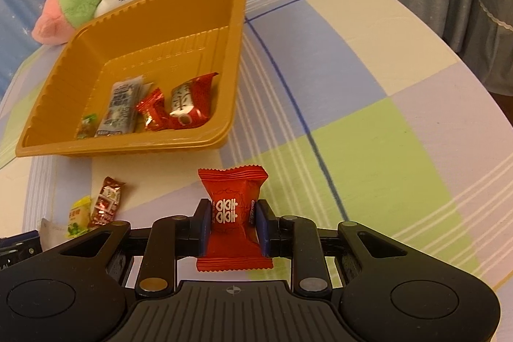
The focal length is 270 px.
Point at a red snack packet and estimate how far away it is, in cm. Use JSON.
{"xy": [232, 191], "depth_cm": 14.1}
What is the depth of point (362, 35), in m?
0.24
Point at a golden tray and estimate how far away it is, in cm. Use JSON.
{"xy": [124, 148], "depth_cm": 17.8}
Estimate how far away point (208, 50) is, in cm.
29.5
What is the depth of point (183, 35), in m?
0.32
